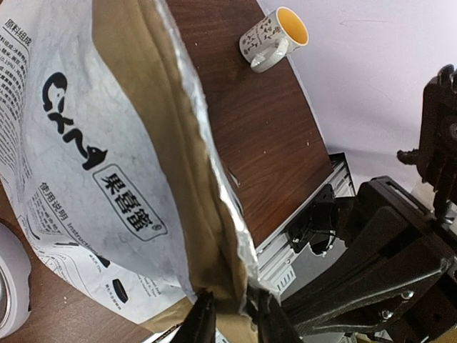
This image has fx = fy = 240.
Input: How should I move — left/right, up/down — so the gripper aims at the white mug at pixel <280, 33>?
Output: Right by 0.074 m and up by 0.167 m.
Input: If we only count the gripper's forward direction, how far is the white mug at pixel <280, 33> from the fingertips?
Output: 0.374 m.
